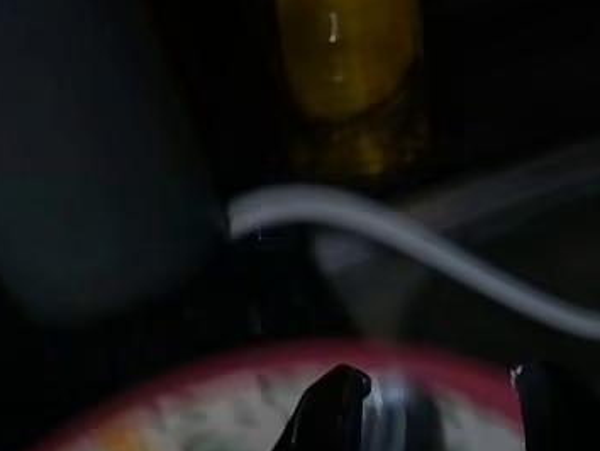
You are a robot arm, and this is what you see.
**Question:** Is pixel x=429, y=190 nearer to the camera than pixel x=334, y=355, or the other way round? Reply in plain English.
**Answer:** Of pixel x=334, y=355 and pixel x=429, y=190, the lower depth value goes to pixel x=334, y=355.

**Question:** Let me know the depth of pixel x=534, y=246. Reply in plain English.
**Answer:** The distance between the lens and pixel x=534, y=246 is 380 mm.

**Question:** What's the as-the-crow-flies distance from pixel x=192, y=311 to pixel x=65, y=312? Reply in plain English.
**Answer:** Measured in 3D, the distance from pixel x=192, y=311 to pixel x=65, y=312 is 54 mm.

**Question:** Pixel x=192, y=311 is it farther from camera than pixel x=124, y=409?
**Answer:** Yes

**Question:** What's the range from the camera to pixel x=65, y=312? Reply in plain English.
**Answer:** Looking through the camera, pixel x=65, y=312 is about 312 mm away.

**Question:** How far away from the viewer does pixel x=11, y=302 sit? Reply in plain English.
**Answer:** Pixel x=11, y=302 sits 341 mm from the camera.

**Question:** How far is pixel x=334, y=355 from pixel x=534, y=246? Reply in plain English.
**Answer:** Going straight from pixel x=334, y=355 to pixel x=534, y=246 covers 191 mm.

